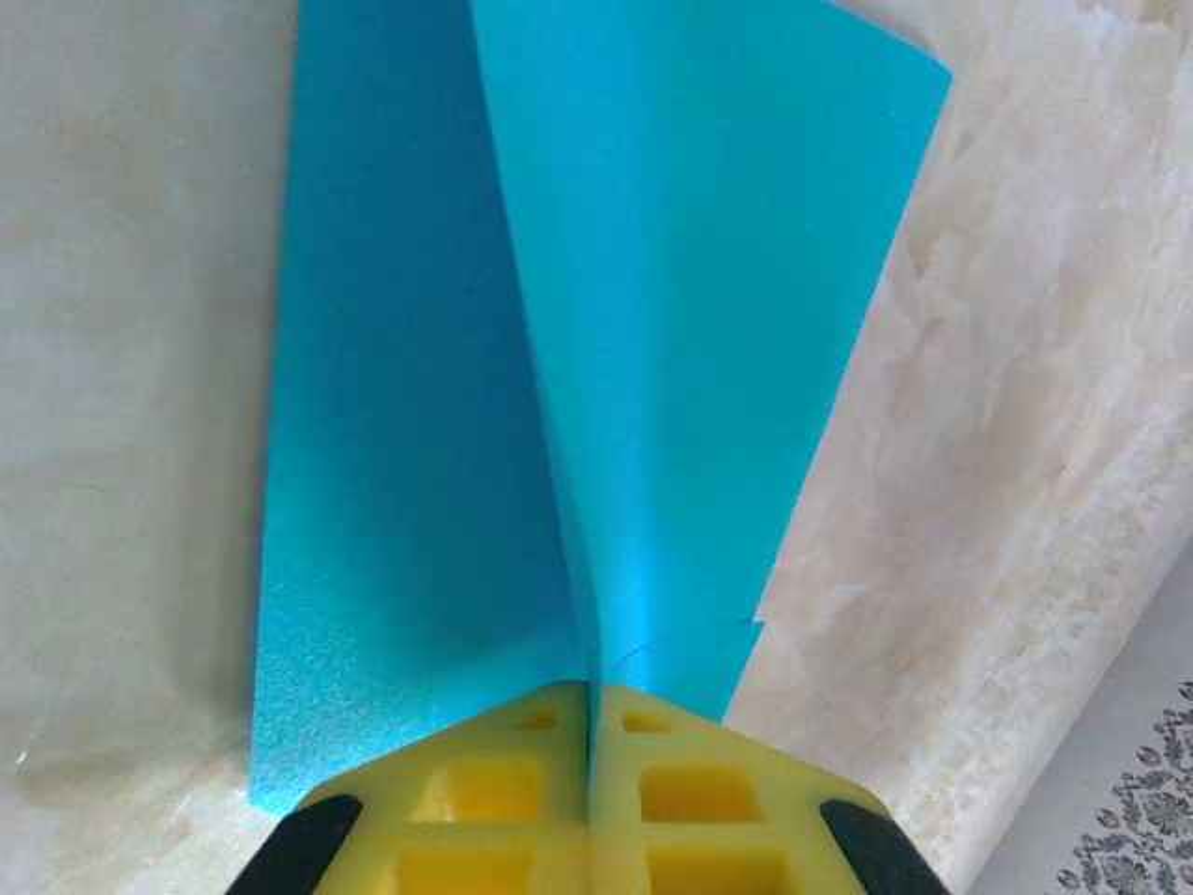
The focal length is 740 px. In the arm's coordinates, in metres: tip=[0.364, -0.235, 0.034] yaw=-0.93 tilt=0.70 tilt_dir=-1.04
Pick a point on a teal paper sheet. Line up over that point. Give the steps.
Teal paper sheet: pixel (535, 467)
Spot straight below the gripper: (518, 651)
Offset right in the picture ≈ 0.005 m
Offset up in the picture ≈ 0.029 m
Picture right, in the arm's axes = (cos(yaw), sin(yaw)) = (cos(-0.93), sin(-0.93)) = (0.598, -0.802)
Picture up, in the arm's axes = (-sin(yaw), cos(yaw)) = (0.802, 0.598)
Move = offset right · picture right + offset up · picture up = 0.005 · (0.598, -0.802) + 0.029 · (0.802, 0.598) = (0.026, 0.013) m
Goal = tip + move = (0.364, -0.235) + (0.026, 0.013) = (0.390, -0.222) m
Length of the move = √(0.026² + 0.013²) = 0.029 m
Lined up before the move (within 0.02 m)? 0.029 ≥ 0.02, so no
